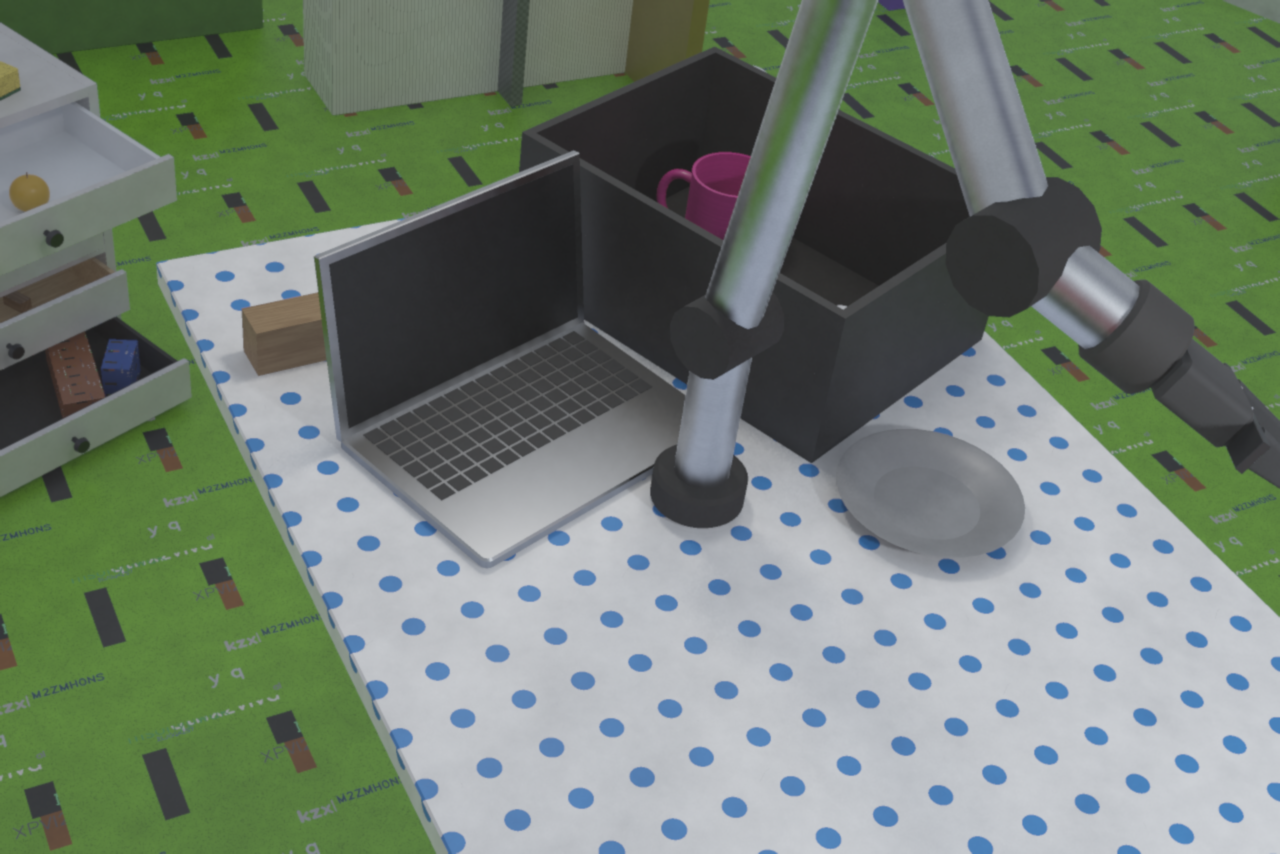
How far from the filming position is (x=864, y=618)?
1439 millimetres

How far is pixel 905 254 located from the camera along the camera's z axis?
178.2 cm

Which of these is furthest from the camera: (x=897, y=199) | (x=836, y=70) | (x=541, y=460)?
(x=897, y=199)

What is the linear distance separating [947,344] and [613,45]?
2.502 m

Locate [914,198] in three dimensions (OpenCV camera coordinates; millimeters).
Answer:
(284, -236, 1742)

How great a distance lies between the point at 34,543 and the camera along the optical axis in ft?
8.818

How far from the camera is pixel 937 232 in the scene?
174.1 cm

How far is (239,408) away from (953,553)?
0.663m

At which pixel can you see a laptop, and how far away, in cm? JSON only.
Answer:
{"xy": [487, 366], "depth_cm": 162.3}

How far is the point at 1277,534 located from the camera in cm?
304.6

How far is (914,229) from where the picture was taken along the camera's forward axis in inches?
69.26

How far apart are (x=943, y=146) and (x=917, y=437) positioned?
8.288 feet

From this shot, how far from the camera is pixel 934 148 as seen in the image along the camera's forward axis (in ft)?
13.089

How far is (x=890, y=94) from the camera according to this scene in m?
4.172

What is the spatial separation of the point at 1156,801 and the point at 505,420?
2.153 ft

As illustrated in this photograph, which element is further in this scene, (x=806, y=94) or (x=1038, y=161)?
(x=806, y=94)

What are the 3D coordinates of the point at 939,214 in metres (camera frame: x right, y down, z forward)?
(0.307, -0.218, 1.729)

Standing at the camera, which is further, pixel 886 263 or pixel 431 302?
pixel 886 263
